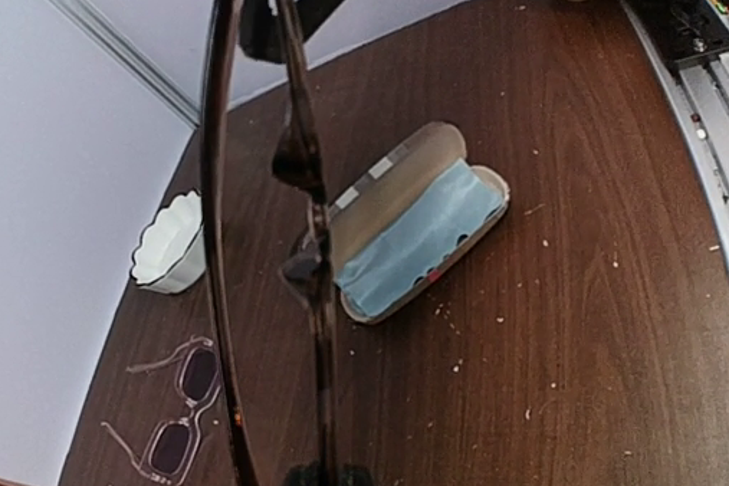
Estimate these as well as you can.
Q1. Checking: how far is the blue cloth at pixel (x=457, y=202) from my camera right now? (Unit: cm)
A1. 36.5 cm

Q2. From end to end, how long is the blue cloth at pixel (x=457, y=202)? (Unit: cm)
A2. 13.9 cm

